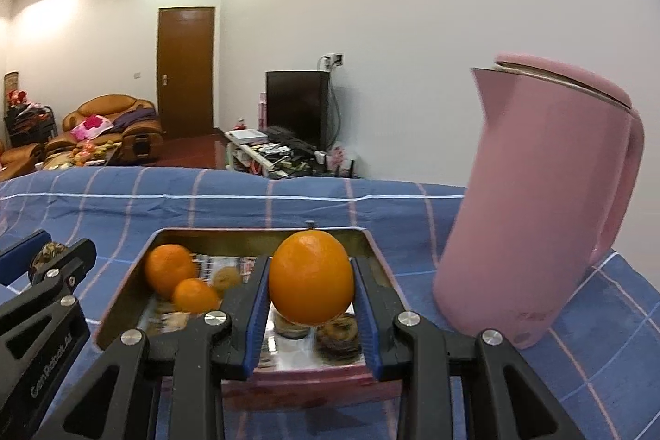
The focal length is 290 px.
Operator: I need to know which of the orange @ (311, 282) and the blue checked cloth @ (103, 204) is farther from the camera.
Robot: the blue checked cloth
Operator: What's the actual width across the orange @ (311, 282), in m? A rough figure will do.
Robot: roughly 0.03 meters
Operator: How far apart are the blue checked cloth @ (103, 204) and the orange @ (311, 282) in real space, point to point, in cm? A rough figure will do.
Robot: roughly 34 centimeters
